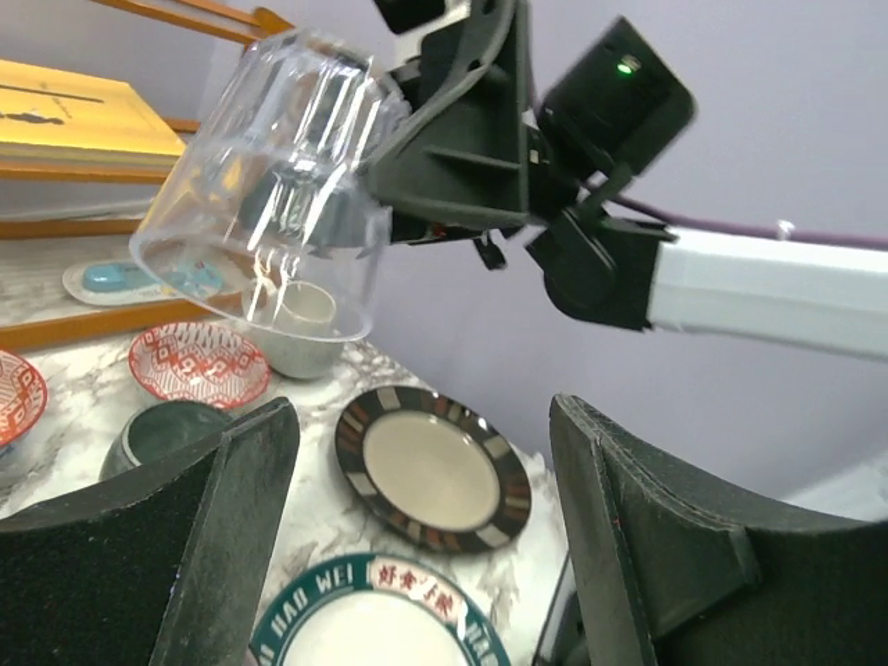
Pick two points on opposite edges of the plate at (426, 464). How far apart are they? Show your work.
Physical size ≈ 22.0 cm
Edge pixels: (345, 411), (522, 529)
Size in pixels = √((522 − 345)² + (529 − 411)²) = 213 px
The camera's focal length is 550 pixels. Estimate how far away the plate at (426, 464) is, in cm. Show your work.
Depth = focal length × physical size / size in pixels = 550 × 22.0 / 213 = 56.8 cm
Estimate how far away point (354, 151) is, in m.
0.183
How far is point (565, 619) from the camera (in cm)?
50.2
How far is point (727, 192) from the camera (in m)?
0.549
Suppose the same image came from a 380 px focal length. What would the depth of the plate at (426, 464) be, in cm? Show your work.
Depth = focal length × physical size / size in pixels = 380 × 22.0 / 213 = 39.2 cm
